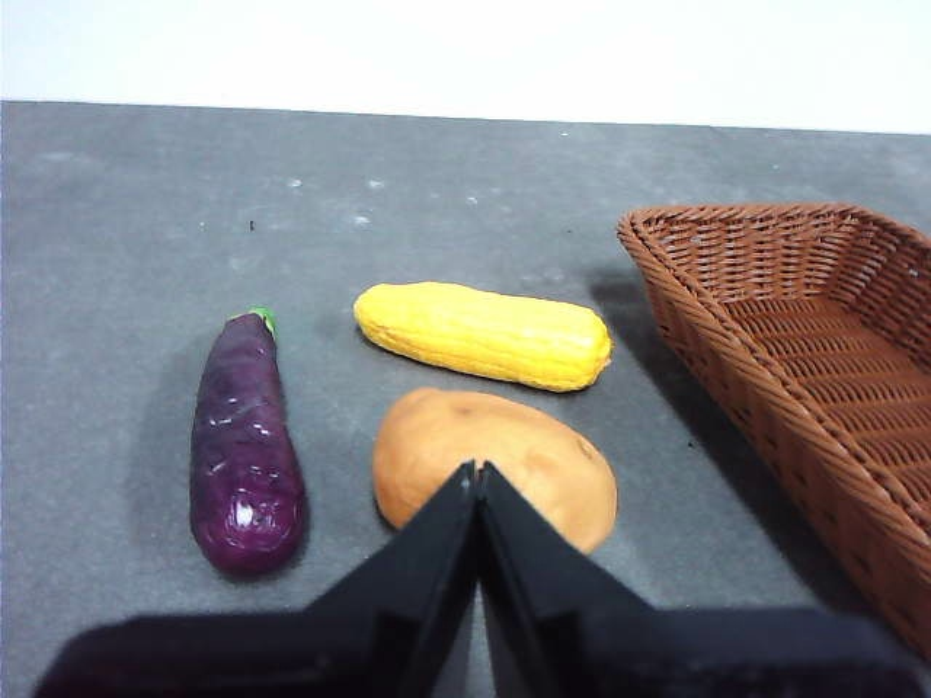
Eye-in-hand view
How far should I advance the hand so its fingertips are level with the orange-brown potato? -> Estimated 8.6 cm.
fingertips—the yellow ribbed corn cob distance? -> About 20.0 cm straight-line.
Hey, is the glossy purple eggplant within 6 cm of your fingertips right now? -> no
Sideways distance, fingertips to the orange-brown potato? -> Probably 1.9 cm right.
